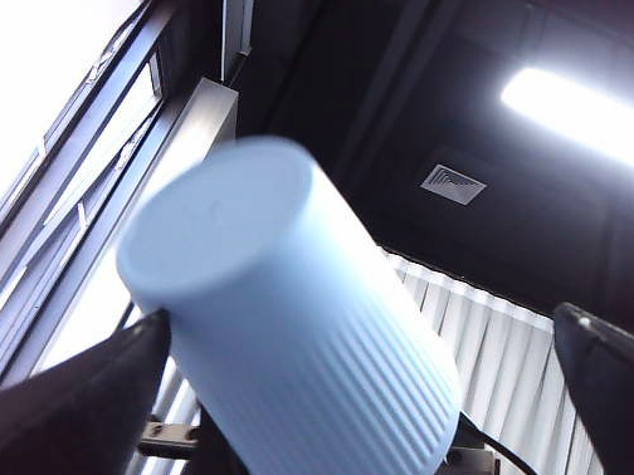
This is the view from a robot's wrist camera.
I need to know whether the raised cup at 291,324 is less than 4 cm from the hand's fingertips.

Yes

